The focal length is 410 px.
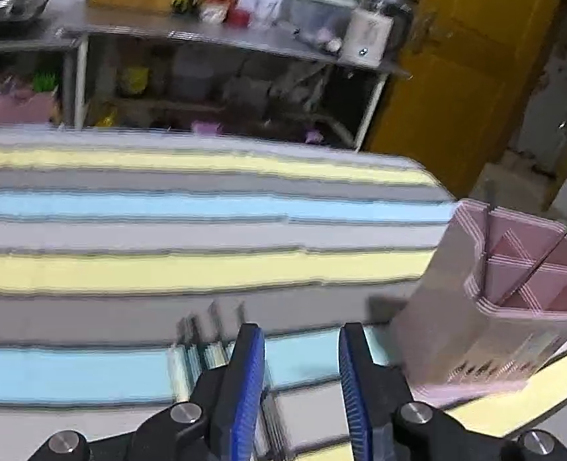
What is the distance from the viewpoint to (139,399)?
257 millimetres

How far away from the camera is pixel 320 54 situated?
4.027 feet

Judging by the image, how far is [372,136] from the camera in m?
1.64

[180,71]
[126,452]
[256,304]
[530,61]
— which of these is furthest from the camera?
[530,61]

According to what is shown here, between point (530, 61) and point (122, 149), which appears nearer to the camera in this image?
point (122, 149)

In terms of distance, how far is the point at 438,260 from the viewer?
1.067 feet

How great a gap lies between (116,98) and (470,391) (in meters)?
1.46

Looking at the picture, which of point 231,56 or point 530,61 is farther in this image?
point 530,61

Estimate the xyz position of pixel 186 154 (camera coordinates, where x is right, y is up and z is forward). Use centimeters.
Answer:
(-13.3, 10.3, 53.6)

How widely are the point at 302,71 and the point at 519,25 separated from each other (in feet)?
3.49

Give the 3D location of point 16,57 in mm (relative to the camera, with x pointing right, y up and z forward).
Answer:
(-804, 510, 941)

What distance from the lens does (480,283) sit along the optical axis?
27.8cm

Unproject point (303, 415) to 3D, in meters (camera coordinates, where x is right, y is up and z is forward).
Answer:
(0.014, -0.137, 0.279)

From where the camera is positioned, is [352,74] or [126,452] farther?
[352,74]

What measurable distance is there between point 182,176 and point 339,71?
1.43m

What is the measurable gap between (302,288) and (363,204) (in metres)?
0.21

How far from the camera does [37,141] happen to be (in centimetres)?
47.3

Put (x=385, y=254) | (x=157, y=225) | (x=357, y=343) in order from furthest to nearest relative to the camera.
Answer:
(x=385, y=254), (x=157, y=225), (x=357, y=343)

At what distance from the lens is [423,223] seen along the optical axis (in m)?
0.55

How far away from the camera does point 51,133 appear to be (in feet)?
1.63

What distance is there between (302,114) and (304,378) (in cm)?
146.5

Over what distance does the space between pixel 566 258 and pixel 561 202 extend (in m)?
2.99

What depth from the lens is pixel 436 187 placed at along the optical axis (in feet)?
2.17
